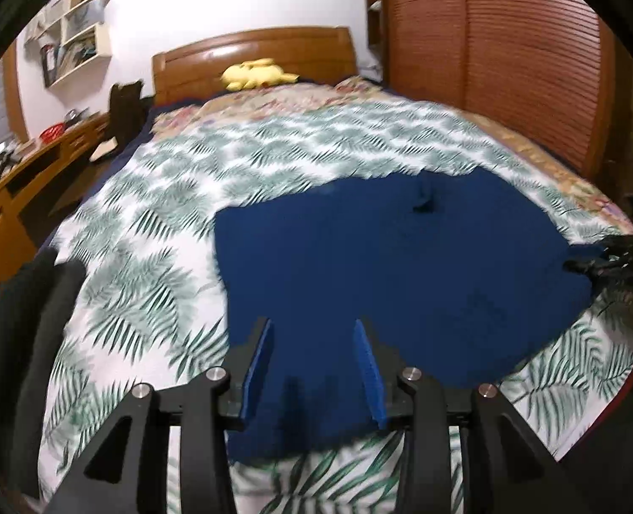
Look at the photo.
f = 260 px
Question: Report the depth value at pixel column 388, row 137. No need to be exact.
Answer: The distance from the camera to pixel column 388, row 137 is 624 mm.

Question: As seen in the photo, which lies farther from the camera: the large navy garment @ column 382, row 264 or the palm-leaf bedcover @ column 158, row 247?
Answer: From the camera's viewpoint, the farther of the large navy garment @ column 382, row 264 and the palm-leaf bedcover @ column 158, row 247 is the palm-leaf bedcover.

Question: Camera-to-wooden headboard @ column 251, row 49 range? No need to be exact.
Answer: Along the camera's viewing axis, the wooden headboard @ column 251, row 49 is 1311 mm out.

